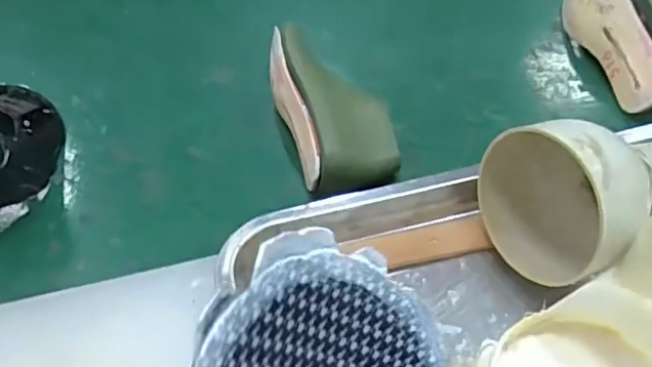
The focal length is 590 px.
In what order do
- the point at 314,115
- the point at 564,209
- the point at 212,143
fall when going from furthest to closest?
the point at 212,143 → the point at 314,115 → the point at 564,209

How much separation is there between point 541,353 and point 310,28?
1.287 ft

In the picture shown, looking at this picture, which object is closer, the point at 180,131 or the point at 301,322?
the point at 301,322

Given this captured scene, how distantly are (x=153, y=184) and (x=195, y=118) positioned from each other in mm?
71

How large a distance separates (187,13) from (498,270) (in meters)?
0.43

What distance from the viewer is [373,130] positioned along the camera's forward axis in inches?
18.47

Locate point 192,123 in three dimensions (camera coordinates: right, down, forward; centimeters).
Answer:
(-12.1, -5.4, 53.2)

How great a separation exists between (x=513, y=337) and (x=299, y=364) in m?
0.18

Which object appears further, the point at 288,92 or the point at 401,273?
the point at 288,92

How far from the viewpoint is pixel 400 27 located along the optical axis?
583mm

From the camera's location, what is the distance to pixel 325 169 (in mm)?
445

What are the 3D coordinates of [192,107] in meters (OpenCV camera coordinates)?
(-0.122, -0.070, 0.537)

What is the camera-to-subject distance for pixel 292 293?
136 millimetres

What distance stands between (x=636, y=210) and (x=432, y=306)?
0.13 meters

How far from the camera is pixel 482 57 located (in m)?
0.55

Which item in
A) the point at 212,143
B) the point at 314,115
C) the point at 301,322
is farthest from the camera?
the point at 212,143

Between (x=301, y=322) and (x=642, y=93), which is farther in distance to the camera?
(x=642, y=93)

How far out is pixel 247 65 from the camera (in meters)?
0.55

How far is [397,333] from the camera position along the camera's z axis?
16.8cm

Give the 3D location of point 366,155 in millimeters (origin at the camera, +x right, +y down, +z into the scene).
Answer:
(31, -22, 452)

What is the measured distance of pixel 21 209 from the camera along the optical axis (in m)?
0.48

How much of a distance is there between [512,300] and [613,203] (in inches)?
3.63

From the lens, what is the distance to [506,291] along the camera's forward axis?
0.36 meters
